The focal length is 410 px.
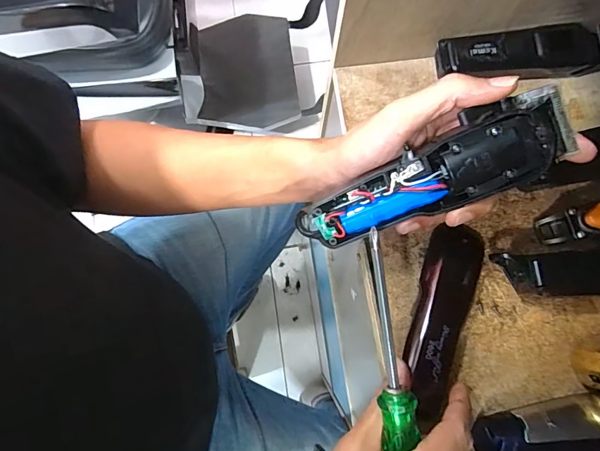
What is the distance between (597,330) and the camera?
31.4cm

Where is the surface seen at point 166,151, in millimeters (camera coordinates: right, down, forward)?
(-115, -64, 353)

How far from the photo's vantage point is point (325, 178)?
297 mm

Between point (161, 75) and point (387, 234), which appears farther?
point (161, 75)

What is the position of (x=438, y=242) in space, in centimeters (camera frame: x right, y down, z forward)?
(11.0, 1.4, 32.4)

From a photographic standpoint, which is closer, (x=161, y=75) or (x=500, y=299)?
(x=500, y=299)

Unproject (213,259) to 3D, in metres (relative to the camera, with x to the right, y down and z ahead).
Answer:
(-0.128, 0.051, 0.607)

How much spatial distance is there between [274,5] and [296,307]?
99.9 cm

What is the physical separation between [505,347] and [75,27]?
1.917 ft

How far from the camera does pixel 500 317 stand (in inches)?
12.54

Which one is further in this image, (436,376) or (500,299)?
(500,299)

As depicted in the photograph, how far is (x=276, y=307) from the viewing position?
1.184 metres

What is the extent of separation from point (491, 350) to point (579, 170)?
0.526 ft

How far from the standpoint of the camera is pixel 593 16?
33.3cm

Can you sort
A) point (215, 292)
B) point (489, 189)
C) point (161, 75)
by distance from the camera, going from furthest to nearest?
point (161, 75), point (215, 292), point (489, 189)

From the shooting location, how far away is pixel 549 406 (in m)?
0.288

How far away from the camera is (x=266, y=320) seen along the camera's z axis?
1.182 meters

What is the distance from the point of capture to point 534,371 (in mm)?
309

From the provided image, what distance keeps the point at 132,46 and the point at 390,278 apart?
62.7cm

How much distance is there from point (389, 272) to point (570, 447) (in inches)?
6.33

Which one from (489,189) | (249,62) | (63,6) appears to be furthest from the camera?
(249,62)

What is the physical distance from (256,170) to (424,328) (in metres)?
0.175

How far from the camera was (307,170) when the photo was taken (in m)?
0.302
